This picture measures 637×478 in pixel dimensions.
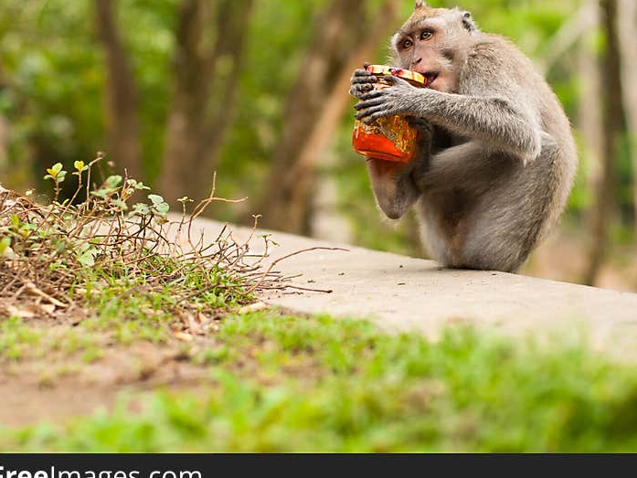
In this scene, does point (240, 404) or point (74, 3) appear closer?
point (240, 404)

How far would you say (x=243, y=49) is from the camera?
14.4m

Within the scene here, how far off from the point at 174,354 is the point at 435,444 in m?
1.49

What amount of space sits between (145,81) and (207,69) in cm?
424

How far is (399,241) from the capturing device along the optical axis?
20142 mm

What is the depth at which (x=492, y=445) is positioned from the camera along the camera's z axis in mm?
2556

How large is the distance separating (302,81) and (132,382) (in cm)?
948

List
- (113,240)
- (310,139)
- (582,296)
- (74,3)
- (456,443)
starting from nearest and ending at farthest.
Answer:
1. (456,443)
2. (582,296)
3. (113,240)
4. (310,139)
5. (74,3)

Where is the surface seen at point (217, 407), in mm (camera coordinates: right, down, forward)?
(-318, 526, 2859)

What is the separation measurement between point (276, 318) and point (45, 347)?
1.09 m

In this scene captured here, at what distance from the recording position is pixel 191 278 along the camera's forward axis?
502 cm

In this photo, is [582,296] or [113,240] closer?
[582,296]

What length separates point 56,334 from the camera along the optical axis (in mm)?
3975

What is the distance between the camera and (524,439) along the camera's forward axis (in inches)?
100

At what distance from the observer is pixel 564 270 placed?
32.6 metres

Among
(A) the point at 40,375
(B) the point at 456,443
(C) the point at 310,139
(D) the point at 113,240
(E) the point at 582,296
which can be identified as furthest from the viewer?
(C) the point at 310,139

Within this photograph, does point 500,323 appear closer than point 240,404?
No

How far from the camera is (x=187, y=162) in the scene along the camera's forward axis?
45.1 ft

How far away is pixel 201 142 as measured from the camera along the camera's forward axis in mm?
13983

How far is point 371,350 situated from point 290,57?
60.0 ft

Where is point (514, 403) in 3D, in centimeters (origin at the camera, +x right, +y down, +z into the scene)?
(58, 48, 269)

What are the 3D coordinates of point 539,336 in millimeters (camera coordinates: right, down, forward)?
(897, 396, 3705)

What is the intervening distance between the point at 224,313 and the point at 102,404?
140 centimetres
